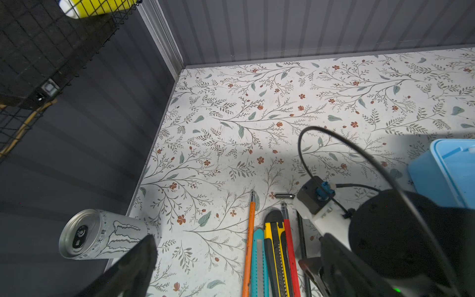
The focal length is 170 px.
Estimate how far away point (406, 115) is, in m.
0.386
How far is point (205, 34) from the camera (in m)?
0.538
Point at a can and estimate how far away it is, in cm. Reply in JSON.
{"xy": [99, 234], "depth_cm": 21.1}
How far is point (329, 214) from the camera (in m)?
0.194
